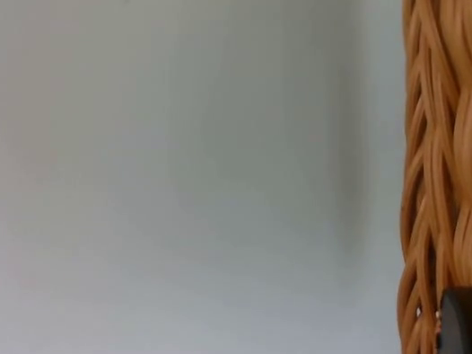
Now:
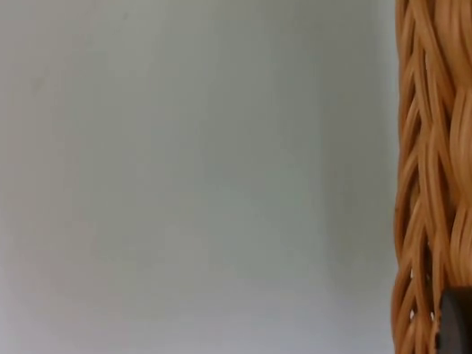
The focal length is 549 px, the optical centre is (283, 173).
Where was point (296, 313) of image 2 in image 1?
[333, 231]
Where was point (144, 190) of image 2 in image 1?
[208, 108]
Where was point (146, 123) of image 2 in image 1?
[213, 49]
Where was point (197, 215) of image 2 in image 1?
[252, 135]
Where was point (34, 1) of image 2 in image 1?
out of view
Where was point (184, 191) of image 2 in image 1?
[242, 113]
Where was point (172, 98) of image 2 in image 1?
[236, 28]
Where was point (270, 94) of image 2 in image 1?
[320, 33]
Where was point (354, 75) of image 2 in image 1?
[396, 22]
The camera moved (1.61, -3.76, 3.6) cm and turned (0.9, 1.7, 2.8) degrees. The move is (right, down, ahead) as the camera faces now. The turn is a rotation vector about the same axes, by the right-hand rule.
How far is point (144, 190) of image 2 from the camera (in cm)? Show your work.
In image 1: (208, 108)
Lens distortion: small
Without the rotation = (208, 108) rotated by (-0.9, -1.7, -2.8) degrees = (189, 121)
Parallax in y = 121 - 190 = -69 px
Pixels from centre = 121 - 173 = -52 px
Depth = (focal length * move down - pixels from centre * move ahead) / parallax = (549 * (-3.76) - (-52) * 3.6) / (-69) = (-2064.24 - (-187.2)) / (-69) = -1877.04 / (-69) = 27.2 cm
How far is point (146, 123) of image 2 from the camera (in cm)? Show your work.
In image 1: (213, 49)
Lens distortion: small
Without the rotation = (213, 49) rotated by (-0.9, -1.7, -2.8) degrees = (191, 61)
Parallax in y = 61 - 123 = -62 px
Pixels from centre = 61 - 173 = -112 px
Depth = (focal length * move down - pixels from centre * move ahead) / parallax = (549 * (-3.76) - (-112) * 3.6) / (-62) = (-2064.24 - (-403.2)) / (-62) = -1661.04 / (-62) = 26.8 cm
